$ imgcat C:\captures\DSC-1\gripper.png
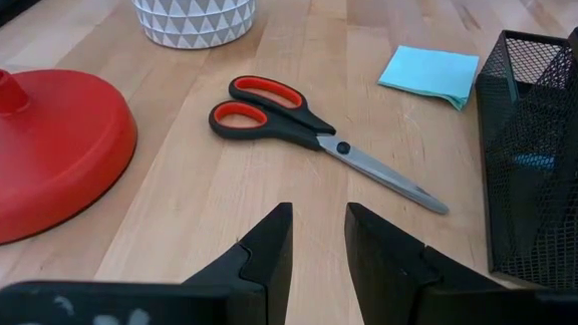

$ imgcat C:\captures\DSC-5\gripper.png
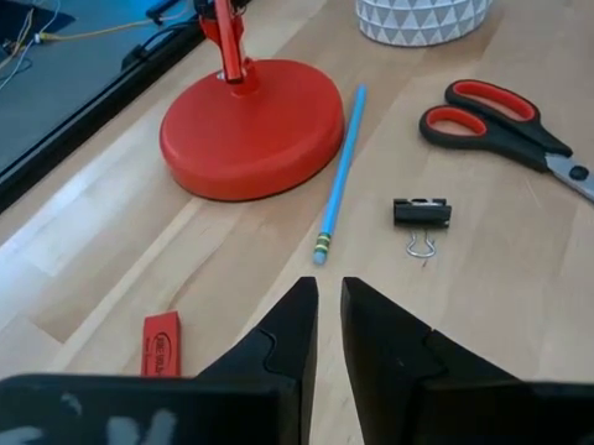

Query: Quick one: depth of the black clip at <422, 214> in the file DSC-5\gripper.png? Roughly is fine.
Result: Approximately 0.24 m.
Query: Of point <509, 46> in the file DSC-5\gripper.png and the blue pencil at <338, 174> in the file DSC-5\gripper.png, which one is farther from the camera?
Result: The more distant is point <509, 46> in the file DSC-5\gripper.png.
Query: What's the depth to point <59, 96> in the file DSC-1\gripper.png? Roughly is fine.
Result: It's 0.23 m away.
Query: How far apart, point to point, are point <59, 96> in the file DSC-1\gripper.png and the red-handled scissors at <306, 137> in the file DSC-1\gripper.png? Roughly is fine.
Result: 0.18 m or so.
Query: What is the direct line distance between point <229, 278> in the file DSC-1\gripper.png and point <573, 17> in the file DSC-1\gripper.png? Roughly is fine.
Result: About 0.55 m.
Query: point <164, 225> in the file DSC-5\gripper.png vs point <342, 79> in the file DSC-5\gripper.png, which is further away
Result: Point <342, 79> in the file DSC-5\gripper.png is further away.
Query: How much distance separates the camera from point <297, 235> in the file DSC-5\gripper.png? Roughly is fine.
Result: 0.26 m from the camera.
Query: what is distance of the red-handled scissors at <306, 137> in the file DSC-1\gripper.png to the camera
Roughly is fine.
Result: Its depth is about 0.24 m.
